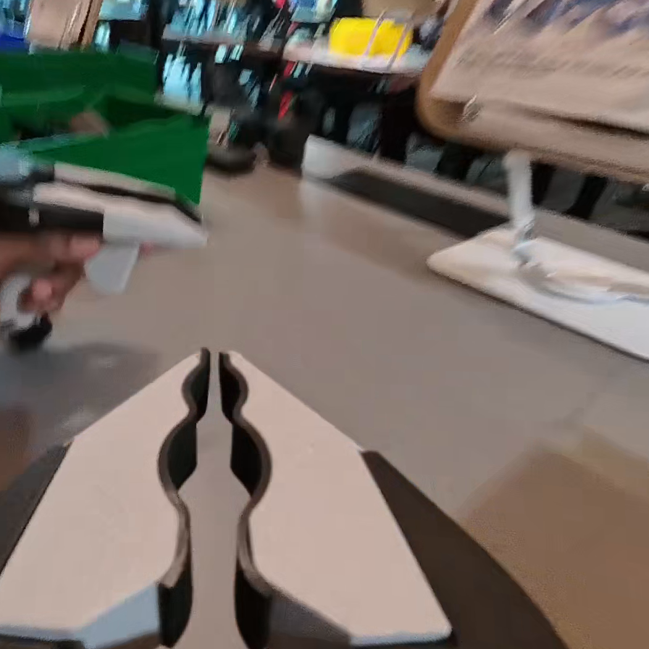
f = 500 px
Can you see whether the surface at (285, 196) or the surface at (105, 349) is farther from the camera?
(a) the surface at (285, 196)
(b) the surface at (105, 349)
(a)
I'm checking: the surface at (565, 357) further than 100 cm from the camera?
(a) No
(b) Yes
(a)
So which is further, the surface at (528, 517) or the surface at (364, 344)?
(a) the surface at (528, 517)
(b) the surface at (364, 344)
(b)
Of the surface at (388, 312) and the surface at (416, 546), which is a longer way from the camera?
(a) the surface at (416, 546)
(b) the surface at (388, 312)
(b)
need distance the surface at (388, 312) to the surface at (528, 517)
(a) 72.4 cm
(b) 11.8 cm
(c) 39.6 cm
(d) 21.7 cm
(d)
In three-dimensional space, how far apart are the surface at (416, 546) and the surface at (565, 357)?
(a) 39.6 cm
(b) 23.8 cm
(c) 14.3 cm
(a)
